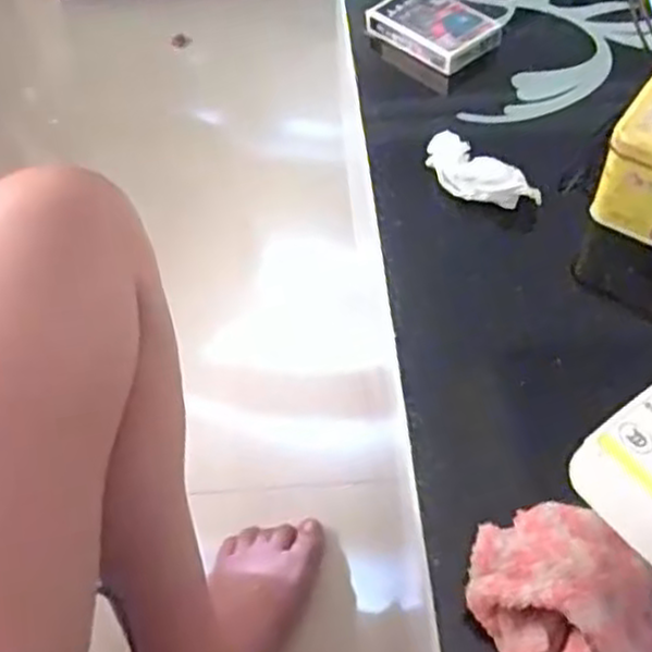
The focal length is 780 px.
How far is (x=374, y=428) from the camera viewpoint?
0.793m

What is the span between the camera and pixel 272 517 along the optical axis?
2.509 ft

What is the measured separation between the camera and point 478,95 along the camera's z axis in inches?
22.63

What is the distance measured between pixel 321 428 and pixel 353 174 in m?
0.356

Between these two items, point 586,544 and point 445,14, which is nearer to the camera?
point 586,544

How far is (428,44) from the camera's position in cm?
57.3

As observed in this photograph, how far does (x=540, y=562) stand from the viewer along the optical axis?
34.8 centimetres

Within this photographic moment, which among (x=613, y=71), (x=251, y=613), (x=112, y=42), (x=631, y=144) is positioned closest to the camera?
(x=631, y=144)

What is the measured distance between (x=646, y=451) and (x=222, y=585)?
1.470 feet

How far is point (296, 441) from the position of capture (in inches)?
31.51

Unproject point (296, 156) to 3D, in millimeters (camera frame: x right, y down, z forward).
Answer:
(-40, -230, 1038)

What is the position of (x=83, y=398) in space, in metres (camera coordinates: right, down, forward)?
(-0.143, 0.042, 0.463)

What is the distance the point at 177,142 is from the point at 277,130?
173 millimetres

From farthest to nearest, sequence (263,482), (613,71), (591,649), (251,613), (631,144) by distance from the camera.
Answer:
(263,482), (251,613), (613,71), (631,144), (591,649)

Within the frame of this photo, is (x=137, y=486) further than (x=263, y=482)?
No

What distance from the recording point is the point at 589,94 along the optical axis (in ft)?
1.851

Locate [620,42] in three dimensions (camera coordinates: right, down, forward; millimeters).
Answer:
(230, -221, 596)

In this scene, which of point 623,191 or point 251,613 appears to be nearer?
point 623,191

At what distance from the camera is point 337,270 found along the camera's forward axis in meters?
1.034

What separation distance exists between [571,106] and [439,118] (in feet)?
0.313

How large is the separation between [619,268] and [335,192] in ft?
1.787

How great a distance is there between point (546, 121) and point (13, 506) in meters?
0.427

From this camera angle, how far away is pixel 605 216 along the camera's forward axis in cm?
48.5
